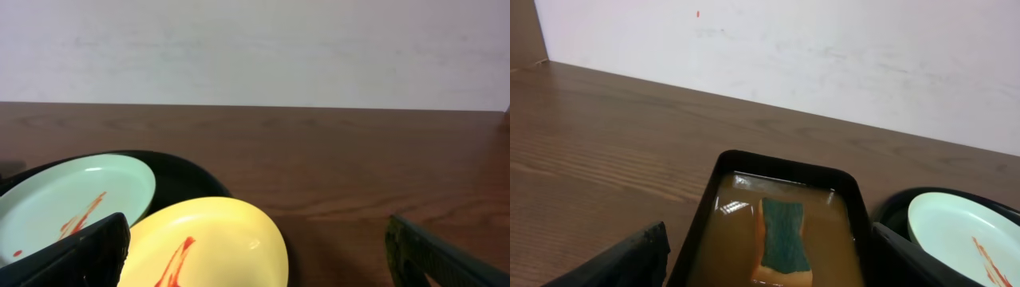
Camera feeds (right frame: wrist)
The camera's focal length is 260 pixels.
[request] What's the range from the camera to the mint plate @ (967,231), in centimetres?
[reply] ~34.8 cm.
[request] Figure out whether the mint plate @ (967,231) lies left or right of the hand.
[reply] Right.
